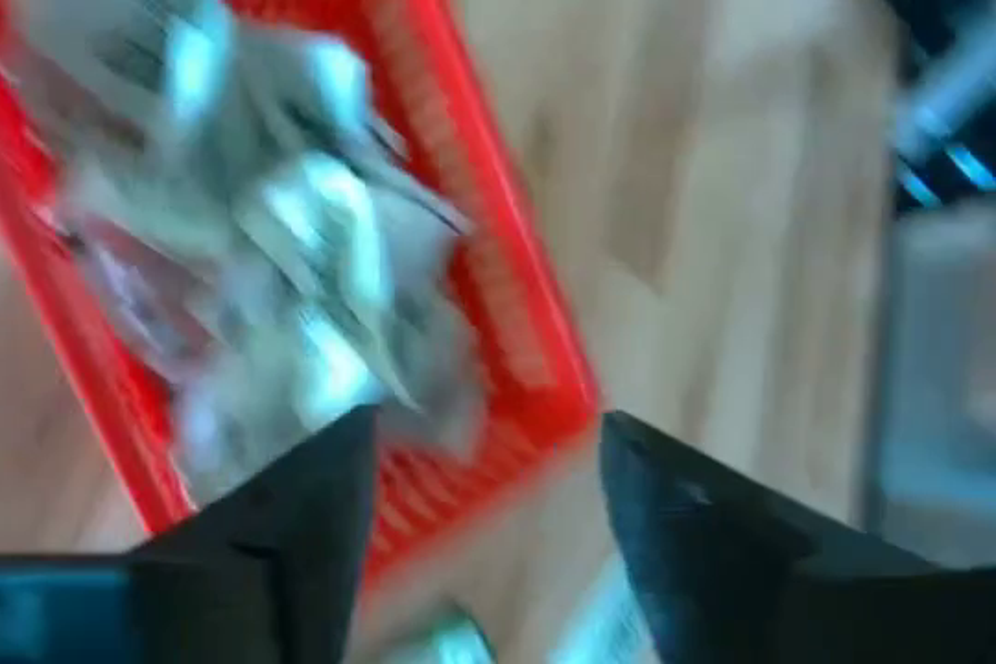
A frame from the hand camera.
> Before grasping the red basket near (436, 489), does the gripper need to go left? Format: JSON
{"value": true}
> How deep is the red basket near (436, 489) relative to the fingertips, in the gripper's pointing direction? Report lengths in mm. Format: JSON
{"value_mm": 36}
